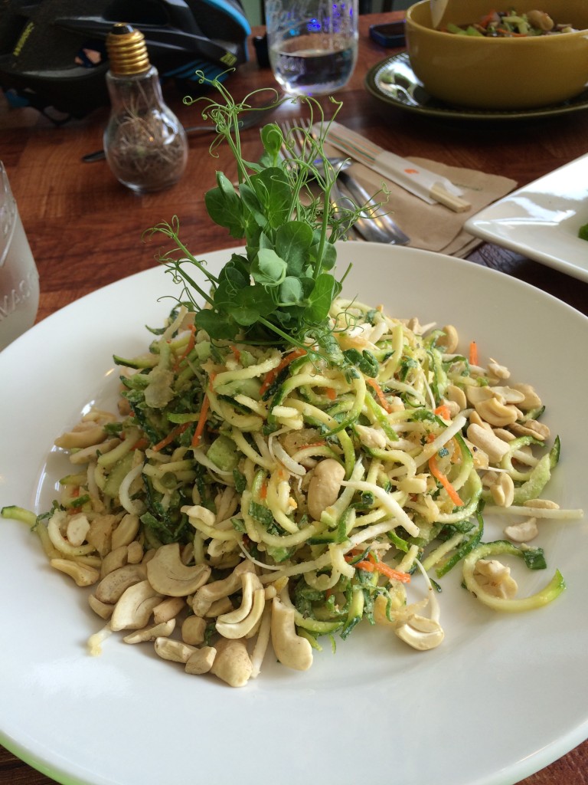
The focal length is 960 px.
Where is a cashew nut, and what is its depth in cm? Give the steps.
Pixel: (289, 638)
Opposite edges: (273, 597), (300, 669)
Apparent size = √((300 − 273)² + (669 − 597)²) = 77 px
Real size ≈ 3.0 cm
Depth = focal length × real size ÷ apparent size = 960 × 3.0 ÷ 77 = 37.4 cm
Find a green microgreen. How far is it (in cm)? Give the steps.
Pixel: (269, 238)
Opposite edges: (262, 344), (276, 96)
Apparent size = √((276 − 262)² + (344 − 96)²) = 248 px
Real size ≈ 10.0 cm
Depth = focal length × real size ÷ apparent size = 960 × 10.0 ÷ 248 = 38.7 cm
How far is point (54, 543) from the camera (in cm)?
40.4
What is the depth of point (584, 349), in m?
0.439
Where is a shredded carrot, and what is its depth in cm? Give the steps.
Pixel: (383, 569)
Opposite edges: (356, 562), (409, 579)
Apparent size = √((409 − 356)² + (579 − 562)²) = 56 px
Real size ≈ 2.3 cm
Depth = focal length × real size ÷ apparent size = 960 × 2.3 ÷ 56 = 39.4 cm
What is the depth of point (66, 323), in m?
0.490
